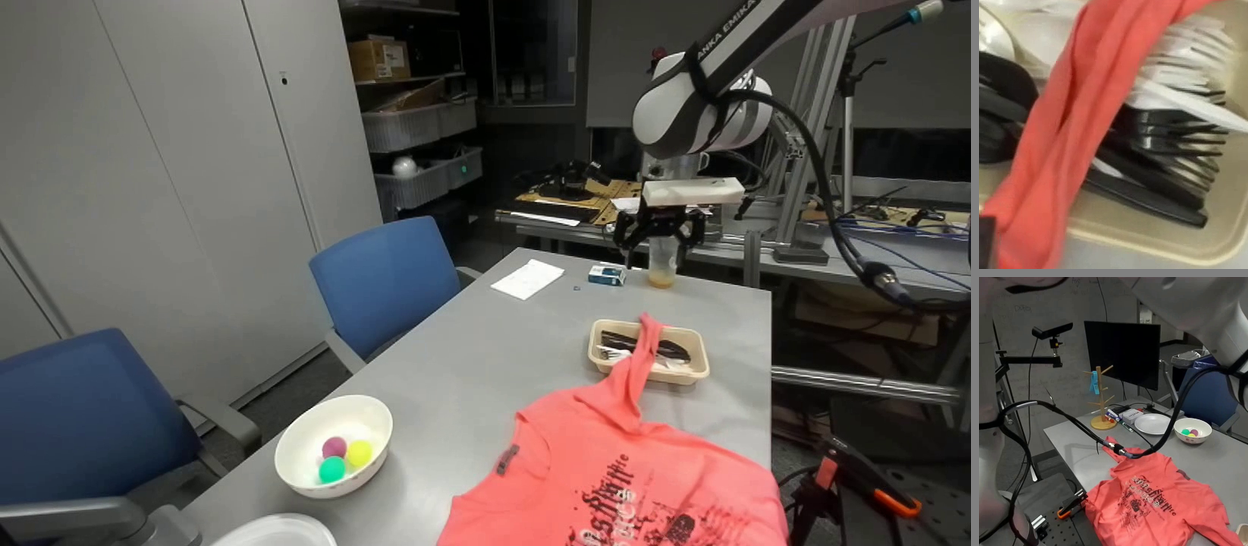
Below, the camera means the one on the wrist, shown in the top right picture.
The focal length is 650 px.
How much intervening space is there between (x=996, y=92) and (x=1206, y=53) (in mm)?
121

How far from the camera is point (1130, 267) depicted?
435mm

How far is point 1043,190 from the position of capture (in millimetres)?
318

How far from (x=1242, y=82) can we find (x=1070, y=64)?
0.12 meters

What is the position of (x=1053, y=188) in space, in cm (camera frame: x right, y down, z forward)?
(-3.0, 2.7, 31.8)

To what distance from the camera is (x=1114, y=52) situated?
304mm

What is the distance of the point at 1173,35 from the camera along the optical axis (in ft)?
1.21

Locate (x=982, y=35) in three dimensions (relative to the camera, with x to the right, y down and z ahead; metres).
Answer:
(-0.075, -0.057, 0.367)

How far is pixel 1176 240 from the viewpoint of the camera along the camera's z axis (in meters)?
0.40

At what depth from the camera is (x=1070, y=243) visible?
0.42 metres

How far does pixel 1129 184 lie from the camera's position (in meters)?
0.40

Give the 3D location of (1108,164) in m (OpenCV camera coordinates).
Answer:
(-0.003, 0.018, 0.389)

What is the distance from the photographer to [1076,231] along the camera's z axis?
374 millimetres

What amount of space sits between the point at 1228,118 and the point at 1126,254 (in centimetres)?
11.7

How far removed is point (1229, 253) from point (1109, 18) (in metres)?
0.17

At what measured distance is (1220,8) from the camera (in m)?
0.35

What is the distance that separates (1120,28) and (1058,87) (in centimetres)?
4.1
